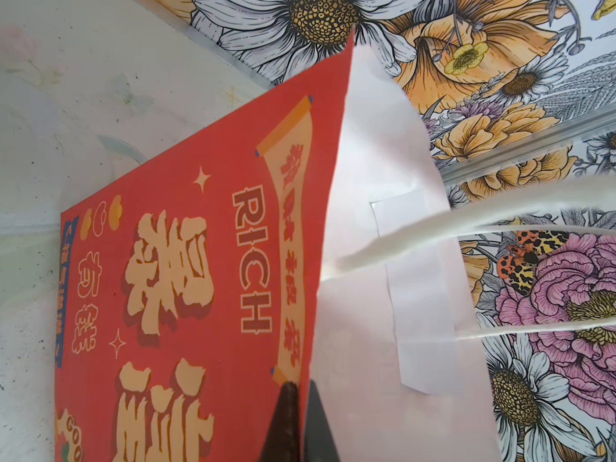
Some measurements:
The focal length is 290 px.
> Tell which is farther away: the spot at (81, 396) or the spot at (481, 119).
the spot at (481, 119)
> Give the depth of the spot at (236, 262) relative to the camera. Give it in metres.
0.107 m
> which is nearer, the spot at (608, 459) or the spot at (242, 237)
the spot at (242, 237)
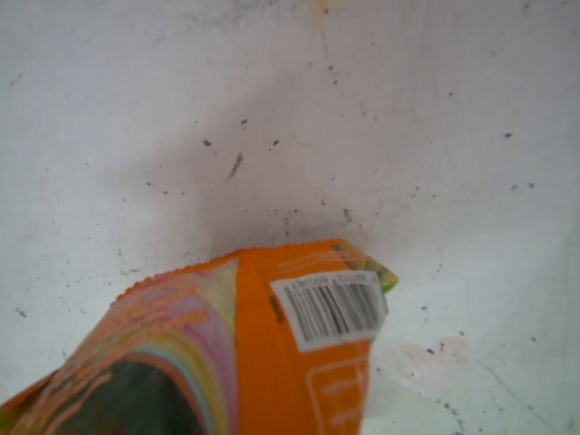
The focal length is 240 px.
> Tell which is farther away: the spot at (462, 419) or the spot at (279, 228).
the spot at (462, 419)
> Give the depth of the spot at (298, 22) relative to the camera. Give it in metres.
0.090 m
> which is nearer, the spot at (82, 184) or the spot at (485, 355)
the spot at (82, 184)
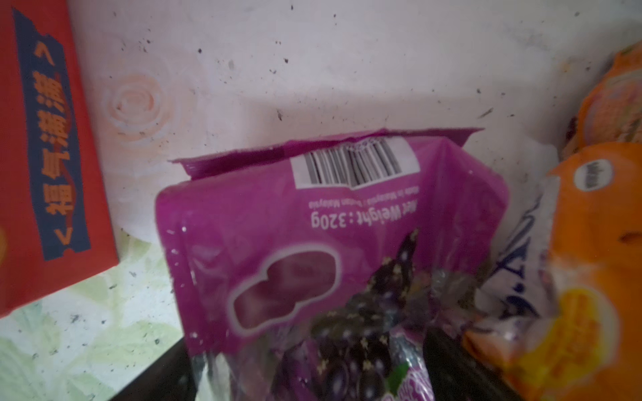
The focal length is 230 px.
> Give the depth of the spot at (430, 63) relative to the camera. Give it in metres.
0.141 m
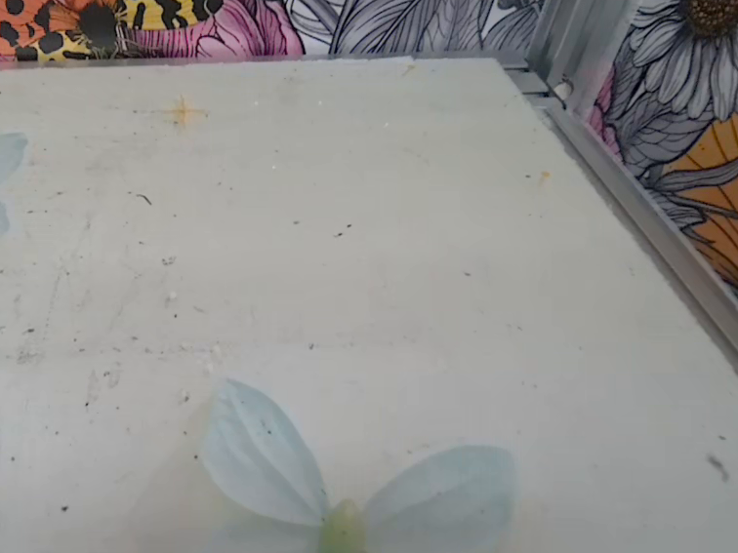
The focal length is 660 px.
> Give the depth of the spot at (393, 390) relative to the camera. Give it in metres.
0.252 m
